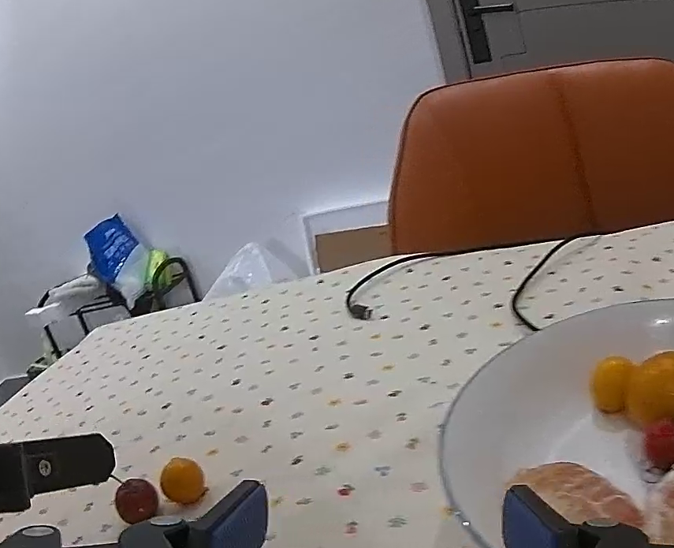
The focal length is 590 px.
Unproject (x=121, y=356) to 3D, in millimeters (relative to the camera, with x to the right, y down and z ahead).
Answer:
(-212, 75, 547)

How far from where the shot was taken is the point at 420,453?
280mm

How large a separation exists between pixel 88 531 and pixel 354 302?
0.942ft

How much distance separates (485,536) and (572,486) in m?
0.04

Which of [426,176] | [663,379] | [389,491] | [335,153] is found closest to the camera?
[663,379]

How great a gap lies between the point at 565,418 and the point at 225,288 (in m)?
1.57

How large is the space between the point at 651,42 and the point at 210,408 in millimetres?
1553

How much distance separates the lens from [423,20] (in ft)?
5.10

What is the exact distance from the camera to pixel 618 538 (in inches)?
3.12

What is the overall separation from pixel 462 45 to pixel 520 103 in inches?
39.83

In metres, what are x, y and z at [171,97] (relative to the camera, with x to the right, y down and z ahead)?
(-0.546, -0.590, 1.836)

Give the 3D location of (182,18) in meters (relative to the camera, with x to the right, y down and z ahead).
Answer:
(-0.502, -0.831, 1.732)

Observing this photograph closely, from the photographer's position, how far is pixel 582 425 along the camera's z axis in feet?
0.83

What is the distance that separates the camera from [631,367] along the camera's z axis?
254 mm

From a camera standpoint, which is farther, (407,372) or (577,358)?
(407,372)

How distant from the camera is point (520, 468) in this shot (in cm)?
23.1

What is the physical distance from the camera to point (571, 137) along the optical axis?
0.64m

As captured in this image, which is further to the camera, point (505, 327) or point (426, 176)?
point (426, 176)

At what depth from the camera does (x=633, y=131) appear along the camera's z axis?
609 mm

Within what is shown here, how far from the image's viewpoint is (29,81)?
1955 millimetres

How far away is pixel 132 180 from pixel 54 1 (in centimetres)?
76.8

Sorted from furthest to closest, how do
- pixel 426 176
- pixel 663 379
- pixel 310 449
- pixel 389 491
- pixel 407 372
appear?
pixel 426 176, pixel 407 372, pixel 310 449, pixel 389 491, pixel 663 379

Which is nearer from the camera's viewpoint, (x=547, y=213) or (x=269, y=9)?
(x=547, y=213)
